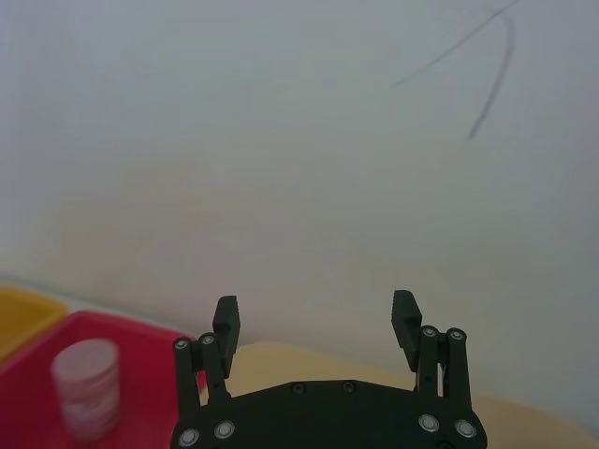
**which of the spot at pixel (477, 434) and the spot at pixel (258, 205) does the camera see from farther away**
the spot at pixel (258, 205)

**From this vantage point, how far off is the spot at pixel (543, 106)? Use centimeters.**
around 30.9 centimeters

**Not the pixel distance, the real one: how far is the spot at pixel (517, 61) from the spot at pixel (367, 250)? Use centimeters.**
around 22.0 centimeters

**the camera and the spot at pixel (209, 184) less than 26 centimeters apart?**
no

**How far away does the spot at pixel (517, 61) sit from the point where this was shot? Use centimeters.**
around 30.1 centimeters

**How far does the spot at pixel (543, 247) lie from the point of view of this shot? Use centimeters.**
around 35.4 centimeters

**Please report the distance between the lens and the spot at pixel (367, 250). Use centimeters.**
around 40.4 centimeters

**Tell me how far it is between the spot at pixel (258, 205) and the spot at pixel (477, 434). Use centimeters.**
around 33.6 centimeters

